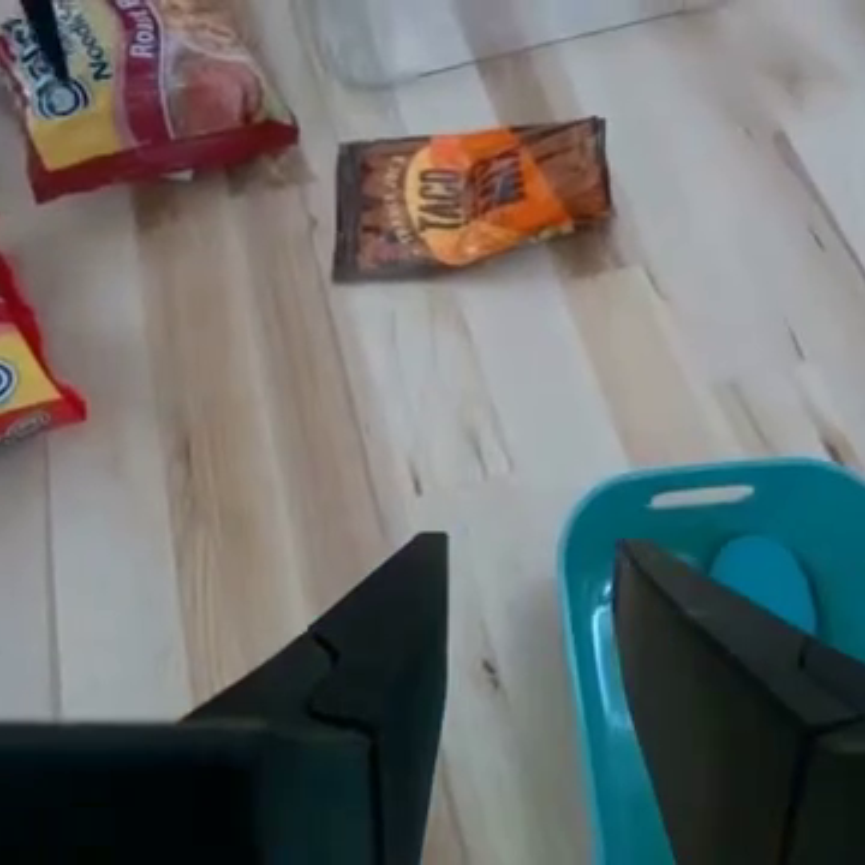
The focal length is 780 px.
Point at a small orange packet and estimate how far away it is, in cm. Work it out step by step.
Pixel: (448, 195)
Endpoints: (338, 214), (608, 186)
Apparent span = sqrt((608 - 338)^2 + (214 - 186)^2) = 271 px
Actual span ≈ 12.0 cm
Distance from the camera = focal length * actual span / apparent span = 780 * 12.0 / 271 = 34.5 cm
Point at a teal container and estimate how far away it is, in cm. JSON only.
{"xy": [794, 503], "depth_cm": 25.4}
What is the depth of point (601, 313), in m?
0.332
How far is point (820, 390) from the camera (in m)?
0.317
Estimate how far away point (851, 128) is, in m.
0.374
